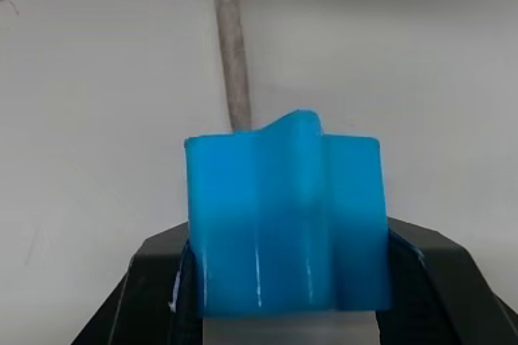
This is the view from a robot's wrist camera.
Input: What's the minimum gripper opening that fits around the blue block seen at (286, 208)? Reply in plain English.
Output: In reality, the blue block seen at (286, 208) is 3.2 centimeters wide.
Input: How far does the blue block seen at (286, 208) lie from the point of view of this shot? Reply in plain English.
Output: The z-distance from the camera to the blue block seen at (286, 208) is 7.9 centimeters.
